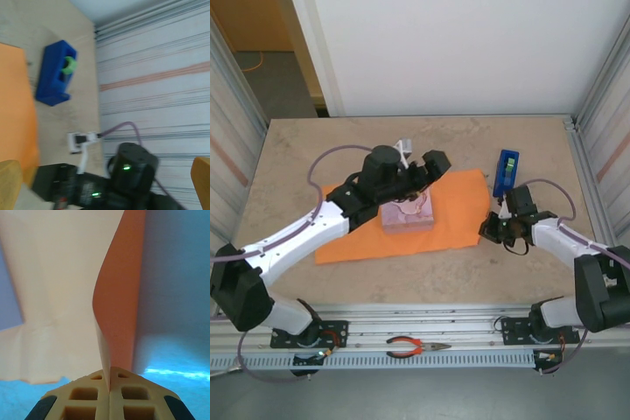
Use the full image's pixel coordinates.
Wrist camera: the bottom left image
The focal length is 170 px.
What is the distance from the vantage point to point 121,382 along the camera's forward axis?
75 millimetres

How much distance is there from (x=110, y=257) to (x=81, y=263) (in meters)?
0.03

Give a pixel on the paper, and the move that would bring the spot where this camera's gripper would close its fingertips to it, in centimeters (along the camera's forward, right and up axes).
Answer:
(119,298), offset (2.2, 0.6, 4.5)

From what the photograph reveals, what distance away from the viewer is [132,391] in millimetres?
73

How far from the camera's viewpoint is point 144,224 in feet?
0.33

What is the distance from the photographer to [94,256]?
12.8 cm

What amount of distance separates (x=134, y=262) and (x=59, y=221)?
0.08 metres

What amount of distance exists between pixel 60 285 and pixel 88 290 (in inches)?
1.31

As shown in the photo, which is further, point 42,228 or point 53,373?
point 53,373

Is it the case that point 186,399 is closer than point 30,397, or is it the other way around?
point 186,399

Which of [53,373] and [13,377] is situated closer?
[53,373]

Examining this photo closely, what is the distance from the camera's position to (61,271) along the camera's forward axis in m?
0.15

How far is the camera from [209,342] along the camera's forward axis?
0.10 metres

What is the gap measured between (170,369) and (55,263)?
0.414 ft

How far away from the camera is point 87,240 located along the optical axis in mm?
129

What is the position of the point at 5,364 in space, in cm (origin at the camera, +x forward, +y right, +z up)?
(26.2, -14.9, -7.5)

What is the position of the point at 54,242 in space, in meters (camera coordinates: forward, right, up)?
(0.149, -0.044, 0.063)

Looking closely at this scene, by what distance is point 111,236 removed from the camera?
0.12 metres
